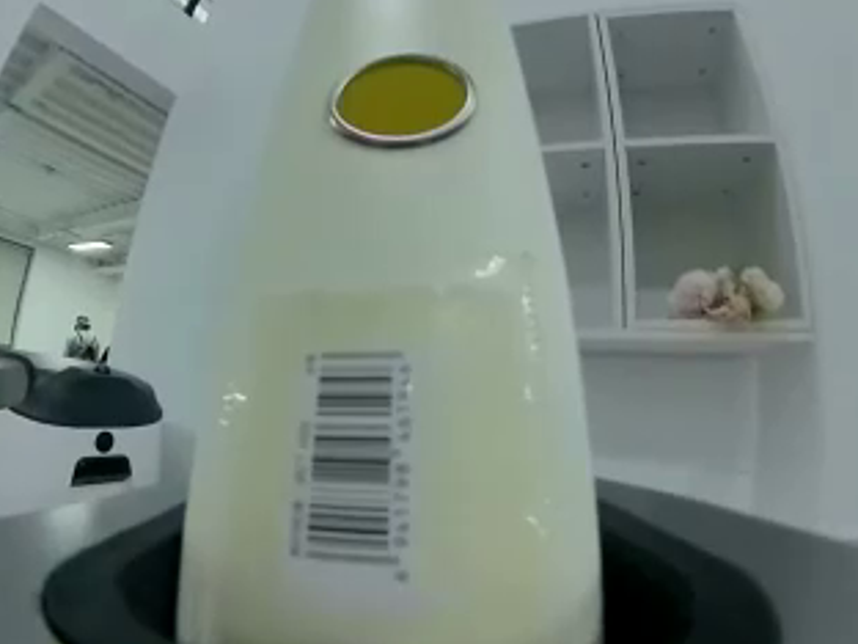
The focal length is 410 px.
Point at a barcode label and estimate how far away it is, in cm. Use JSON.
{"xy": [353, 441], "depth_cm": 6.3}
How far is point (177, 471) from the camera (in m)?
1.12
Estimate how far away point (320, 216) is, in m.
0.09
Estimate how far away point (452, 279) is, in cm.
7.7
